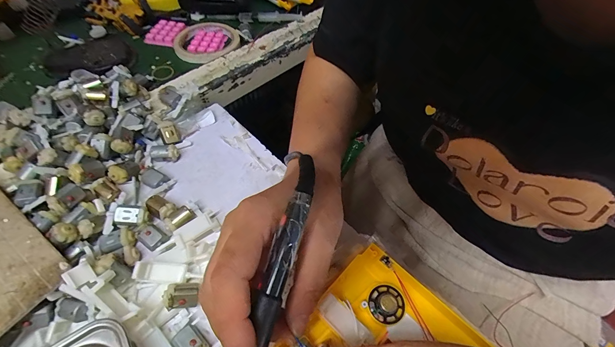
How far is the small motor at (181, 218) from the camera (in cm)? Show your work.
Edges: (166, 225), (191, 209)
Real size ≈ 3.0 cm
Size in pixels = √((191 - 166)² + (225 - 209)²) = 30 px
Focal length ≈ 290 px
Distance from the camera = focal length × real size / size in pixels = 290 × 3.0 / 30 = 29.0 cm
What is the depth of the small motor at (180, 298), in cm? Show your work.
Edges: (162, 296), (198, 295)
Real size ≈ 3.0 cm
Size in pixels = √((198 - 162)² + (296 - 295)²) = 36 px
Distance from the camera = focal length × real size / size in pixels = 290 × 3.0 / 36 = 24.2 cm
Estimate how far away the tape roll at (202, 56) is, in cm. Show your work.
Edges: (175, 54), (235, 29)
Real size ≈ 10.1 cm
Size in pixels = √((235 - 175)² + (54 - 29)²) = 65 px
Distance from the camera = focal length × real size / size in pixels = 290 × 10.1 / 65 = 45.1 cm
